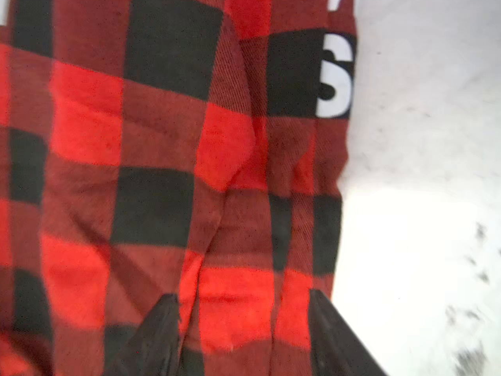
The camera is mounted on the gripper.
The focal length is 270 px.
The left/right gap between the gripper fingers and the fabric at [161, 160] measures 0.037 m left.
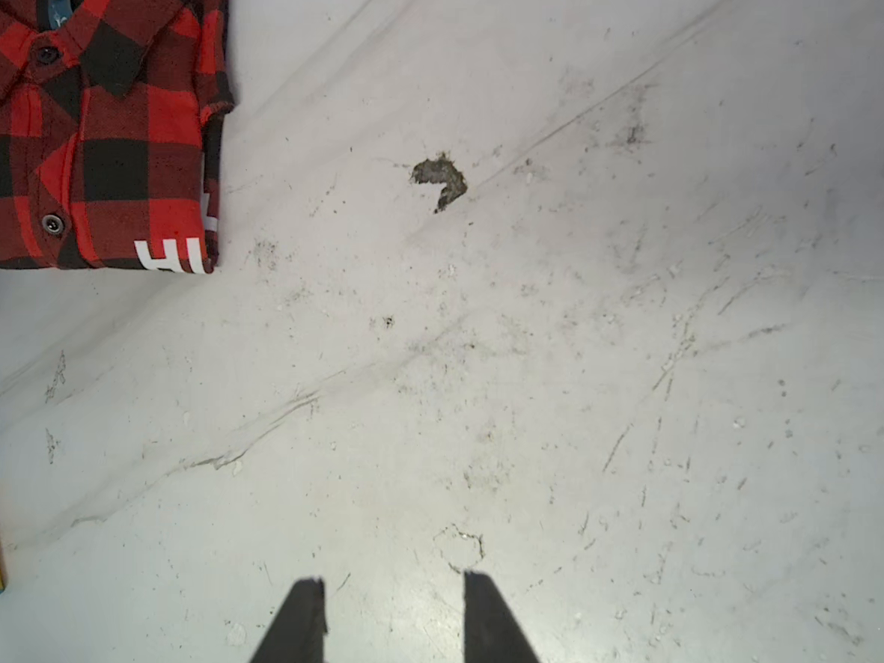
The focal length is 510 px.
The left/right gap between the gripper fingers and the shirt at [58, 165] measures 0.211 m left.
